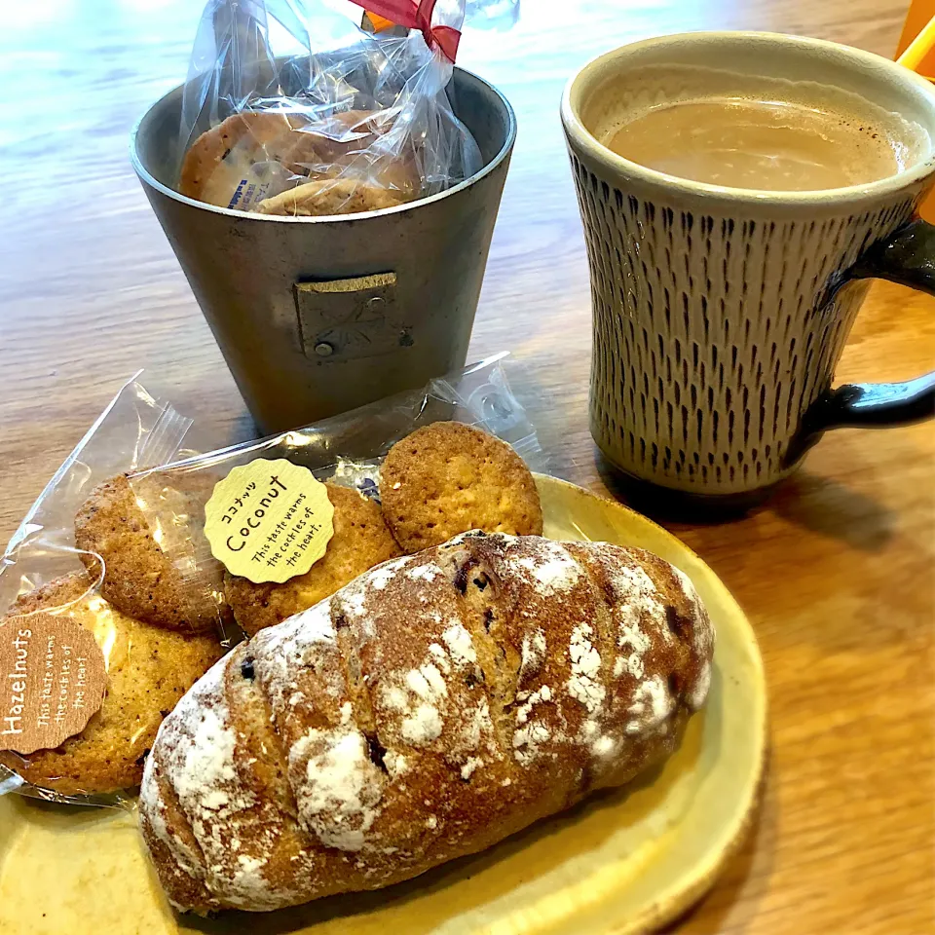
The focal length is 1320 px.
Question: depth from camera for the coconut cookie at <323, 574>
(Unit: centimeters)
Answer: 33.5 centimeters.

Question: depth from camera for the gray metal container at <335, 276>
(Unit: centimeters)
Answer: 33.4 centimeters.

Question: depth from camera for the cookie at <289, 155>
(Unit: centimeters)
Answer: 36.3 centimeters.

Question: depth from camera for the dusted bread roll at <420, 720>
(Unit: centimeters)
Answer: 28.7 centimeters.

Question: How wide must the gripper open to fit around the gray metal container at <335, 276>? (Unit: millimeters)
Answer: 95 millimeters.

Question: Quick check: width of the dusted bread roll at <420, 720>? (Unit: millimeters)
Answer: 66 millimeters.

